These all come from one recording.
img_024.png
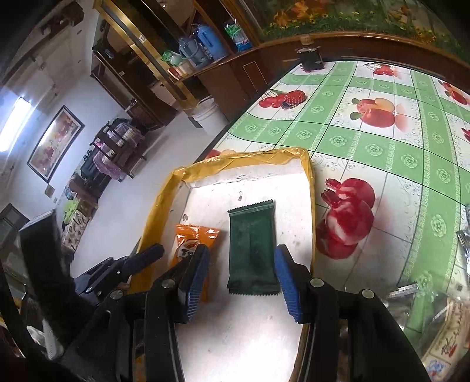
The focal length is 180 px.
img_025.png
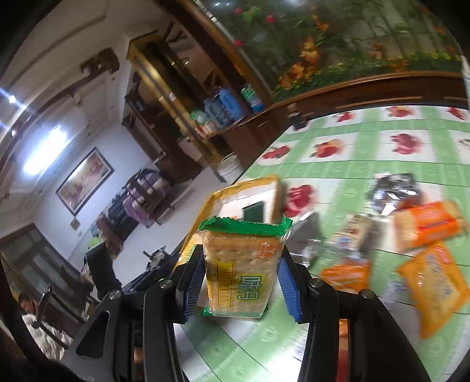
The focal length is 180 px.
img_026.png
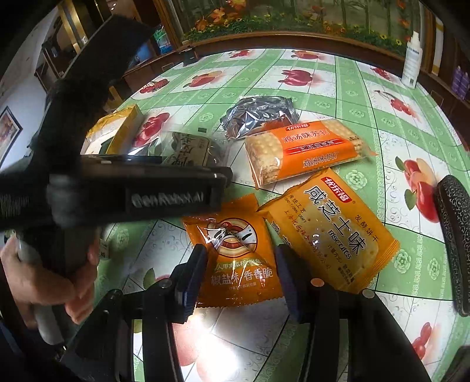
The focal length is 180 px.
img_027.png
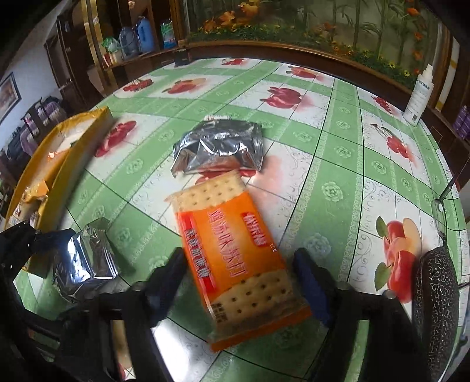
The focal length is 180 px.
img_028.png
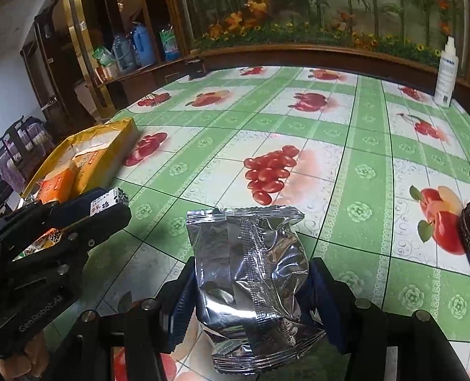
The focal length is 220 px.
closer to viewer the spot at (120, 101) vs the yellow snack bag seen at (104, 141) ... the yellow snack bag seen at (104, 141)
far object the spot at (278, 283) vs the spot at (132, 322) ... the spot at (278, 283)
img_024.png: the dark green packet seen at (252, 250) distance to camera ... 17.1cm
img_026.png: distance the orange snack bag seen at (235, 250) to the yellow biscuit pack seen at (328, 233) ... 6.3cm
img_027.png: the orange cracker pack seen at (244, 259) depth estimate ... 10.3cm
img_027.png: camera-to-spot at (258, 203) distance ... 14.7cm
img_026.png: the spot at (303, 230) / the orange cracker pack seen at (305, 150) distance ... 6.4cm
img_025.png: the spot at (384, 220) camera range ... 19.1cm
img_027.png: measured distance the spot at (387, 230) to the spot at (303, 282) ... 10.9cm
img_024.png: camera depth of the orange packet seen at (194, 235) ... 20.4cm
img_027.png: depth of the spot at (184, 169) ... 15.8cm
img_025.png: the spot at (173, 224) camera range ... 266.0cm
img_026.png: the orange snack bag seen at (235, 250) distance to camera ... 11.8cm
